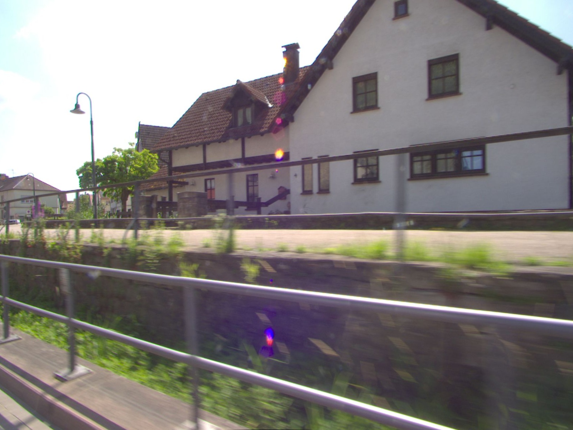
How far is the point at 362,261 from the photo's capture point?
3277mm

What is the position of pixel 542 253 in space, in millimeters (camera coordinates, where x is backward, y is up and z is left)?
(-3521, -357, -2479)

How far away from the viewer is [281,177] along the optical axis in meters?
16.6

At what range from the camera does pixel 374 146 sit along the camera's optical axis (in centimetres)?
1308

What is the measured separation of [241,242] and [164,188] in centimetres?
1760

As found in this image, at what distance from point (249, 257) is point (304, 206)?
8.54m

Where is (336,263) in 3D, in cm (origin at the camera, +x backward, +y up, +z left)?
(-319, -42, -45)

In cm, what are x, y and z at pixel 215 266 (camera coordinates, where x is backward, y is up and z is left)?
(-399, -57, 82)

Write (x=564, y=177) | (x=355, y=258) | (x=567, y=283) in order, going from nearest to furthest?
1. (x=567, y=283)
2. (x=355, y=258)
3. (x=564, y=177)

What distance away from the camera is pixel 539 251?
357 cm

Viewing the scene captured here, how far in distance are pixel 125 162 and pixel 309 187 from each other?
16814 millimetres

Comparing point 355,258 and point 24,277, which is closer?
point 355,258

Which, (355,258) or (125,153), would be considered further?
(125,153)

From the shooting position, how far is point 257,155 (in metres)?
16.0

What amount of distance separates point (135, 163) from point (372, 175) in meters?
22.4

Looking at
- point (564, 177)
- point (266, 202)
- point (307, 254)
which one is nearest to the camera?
point (307, 254)

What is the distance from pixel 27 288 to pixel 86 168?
19.9m

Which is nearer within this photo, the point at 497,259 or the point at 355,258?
the point at 497,259

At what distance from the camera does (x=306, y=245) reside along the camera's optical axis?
4.48 meters

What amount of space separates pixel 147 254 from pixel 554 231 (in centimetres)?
708

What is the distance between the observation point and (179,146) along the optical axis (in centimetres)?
1724

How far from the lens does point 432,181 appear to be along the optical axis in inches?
480

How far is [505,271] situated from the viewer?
2576 mm
